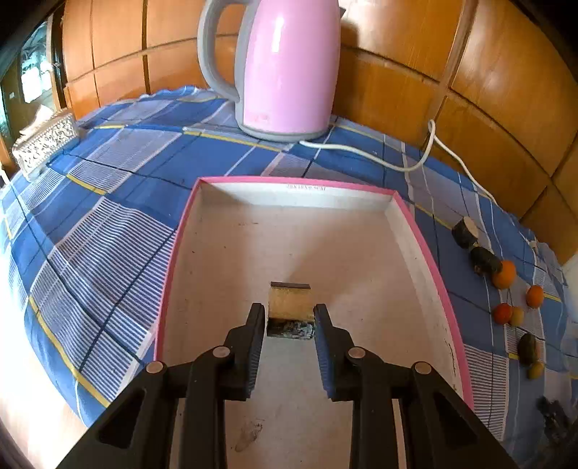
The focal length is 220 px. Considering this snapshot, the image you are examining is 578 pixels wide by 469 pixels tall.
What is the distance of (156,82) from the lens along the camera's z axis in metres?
0.425

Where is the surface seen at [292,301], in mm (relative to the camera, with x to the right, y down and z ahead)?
(3, 26, 114)

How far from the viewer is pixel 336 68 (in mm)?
219

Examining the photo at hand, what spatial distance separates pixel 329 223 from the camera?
0.634 ft

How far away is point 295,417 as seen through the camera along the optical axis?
0.103 meters

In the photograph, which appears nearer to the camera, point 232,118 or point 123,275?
point 123,275

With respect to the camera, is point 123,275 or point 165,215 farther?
point 165,215

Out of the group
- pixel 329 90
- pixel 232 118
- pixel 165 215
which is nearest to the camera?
pixel 165 215

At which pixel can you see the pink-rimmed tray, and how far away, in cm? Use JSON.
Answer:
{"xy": [361, 240], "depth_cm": 18.7}

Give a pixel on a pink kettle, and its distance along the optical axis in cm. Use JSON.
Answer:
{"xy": [289, 69], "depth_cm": 19.8}

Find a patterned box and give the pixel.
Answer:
(47,141)

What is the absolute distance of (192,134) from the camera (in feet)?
0.915

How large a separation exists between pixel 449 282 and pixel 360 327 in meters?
0.126

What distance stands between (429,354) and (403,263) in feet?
0.273

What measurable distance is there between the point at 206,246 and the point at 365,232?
5.43 inches

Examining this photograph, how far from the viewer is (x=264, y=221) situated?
185 millimetres

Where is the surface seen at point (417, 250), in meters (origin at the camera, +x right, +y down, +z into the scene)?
(0.109, -0.001, 0.164)

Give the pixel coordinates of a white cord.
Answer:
(368, 156)

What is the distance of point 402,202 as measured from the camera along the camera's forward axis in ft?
0.617

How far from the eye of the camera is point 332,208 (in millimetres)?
204

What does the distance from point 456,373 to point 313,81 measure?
331mm
